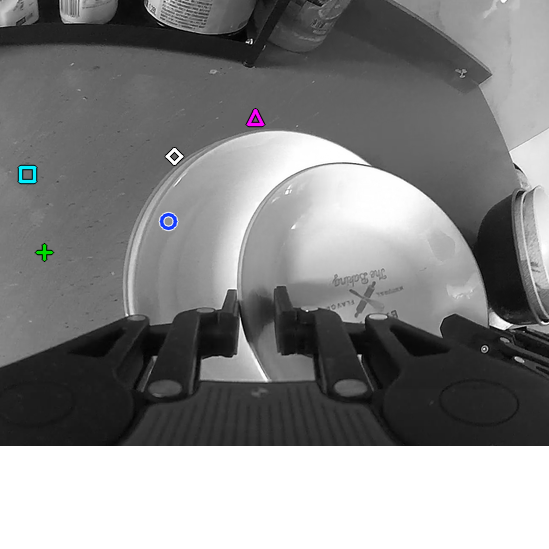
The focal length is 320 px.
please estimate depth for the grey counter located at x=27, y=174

16.2 centimeters.

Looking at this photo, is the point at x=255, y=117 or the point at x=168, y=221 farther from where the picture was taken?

The point at x=255, y=117.

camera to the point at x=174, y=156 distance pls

21.3 centimeters.

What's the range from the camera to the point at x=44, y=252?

15.6 centimeters.

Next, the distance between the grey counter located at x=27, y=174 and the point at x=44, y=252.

5.6 centimeters.

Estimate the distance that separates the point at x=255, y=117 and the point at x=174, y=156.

8.0 centimeters.

